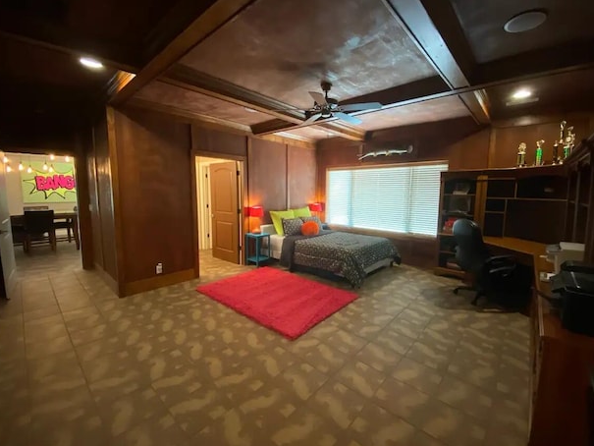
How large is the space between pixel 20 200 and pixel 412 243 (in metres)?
10.9

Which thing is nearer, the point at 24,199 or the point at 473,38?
the point at 473,38

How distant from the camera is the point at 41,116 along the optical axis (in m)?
4.19

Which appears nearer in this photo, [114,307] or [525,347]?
[525,347]

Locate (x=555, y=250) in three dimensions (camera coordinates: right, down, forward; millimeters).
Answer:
(2482, 259, 2547)

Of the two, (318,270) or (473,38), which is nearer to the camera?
(473,38)

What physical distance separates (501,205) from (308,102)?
11.0 ft

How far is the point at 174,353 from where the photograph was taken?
2.43 meters

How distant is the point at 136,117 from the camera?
3638 millimetres

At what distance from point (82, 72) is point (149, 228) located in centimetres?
199

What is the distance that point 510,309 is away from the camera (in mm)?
3283

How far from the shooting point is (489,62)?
98.9 inches

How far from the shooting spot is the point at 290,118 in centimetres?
402

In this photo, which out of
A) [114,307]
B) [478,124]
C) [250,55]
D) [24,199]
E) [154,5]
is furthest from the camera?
[24,199]

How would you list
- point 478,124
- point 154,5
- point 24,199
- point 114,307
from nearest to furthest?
point 154,5 → point 114,307 → point 478,124 → point 24,199

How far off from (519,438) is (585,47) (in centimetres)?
297

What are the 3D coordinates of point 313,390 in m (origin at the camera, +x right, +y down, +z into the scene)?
(0.12, 1.24, 2.00)

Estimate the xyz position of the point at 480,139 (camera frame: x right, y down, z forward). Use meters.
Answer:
(3.00, -1.37, 4.31)

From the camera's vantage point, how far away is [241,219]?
17.2 feet

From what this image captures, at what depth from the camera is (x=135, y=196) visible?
3710 millimetres

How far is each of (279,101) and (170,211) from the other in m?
2.29

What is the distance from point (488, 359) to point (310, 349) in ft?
5.15

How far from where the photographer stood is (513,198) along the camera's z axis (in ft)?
12.4
